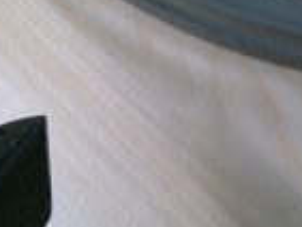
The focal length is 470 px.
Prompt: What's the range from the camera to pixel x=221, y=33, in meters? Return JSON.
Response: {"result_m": 0.156}

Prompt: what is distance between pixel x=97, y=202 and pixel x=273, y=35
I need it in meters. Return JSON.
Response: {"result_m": 0.085}

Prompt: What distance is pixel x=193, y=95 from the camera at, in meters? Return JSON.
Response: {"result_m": 0.167}

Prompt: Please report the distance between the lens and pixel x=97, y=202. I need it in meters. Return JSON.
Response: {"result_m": 0.168}

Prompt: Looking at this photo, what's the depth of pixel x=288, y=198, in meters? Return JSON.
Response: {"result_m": 0.158}

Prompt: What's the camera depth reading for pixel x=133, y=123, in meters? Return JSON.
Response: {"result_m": 0.169}

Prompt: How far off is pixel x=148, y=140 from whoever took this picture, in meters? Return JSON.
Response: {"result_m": 0.168}

